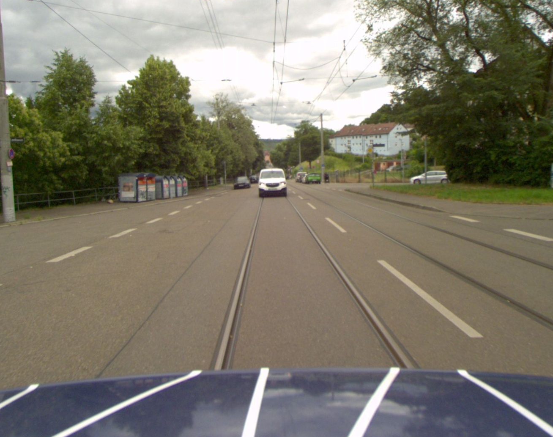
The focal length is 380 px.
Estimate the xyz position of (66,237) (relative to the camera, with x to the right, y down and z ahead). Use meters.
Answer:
(-6.26, 0.55, 11.34)

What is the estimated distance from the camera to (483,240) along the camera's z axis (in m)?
8.80

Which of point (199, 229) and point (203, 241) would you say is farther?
point (199, 229)

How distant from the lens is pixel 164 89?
33088 millimetres

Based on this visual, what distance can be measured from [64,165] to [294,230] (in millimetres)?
18092

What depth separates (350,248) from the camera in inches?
327

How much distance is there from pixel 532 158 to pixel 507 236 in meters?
12.0

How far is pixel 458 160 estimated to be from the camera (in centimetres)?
2352

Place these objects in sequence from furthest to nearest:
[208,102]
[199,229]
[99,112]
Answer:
[208,102], [99,112], [199,229]

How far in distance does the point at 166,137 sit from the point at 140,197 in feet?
30.4

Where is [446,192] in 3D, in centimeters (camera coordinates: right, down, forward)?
(819, -131, 1895)

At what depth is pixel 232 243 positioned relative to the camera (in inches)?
362

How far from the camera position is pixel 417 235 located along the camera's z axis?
964 cm

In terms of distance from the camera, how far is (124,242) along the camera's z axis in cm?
1007

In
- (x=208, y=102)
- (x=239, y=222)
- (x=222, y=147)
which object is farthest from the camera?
(x=208, y=102)

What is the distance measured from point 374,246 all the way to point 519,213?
22.1 feet

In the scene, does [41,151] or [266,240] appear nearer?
[266,240]

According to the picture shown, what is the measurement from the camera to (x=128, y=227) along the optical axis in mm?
13144

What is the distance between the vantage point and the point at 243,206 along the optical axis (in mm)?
19180

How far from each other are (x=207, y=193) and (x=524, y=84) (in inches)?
996

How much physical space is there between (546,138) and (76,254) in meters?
19.7

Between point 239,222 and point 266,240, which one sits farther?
point 239,222

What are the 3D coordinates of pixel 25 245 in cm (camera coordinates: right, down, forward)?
(-679, 71, 1030)
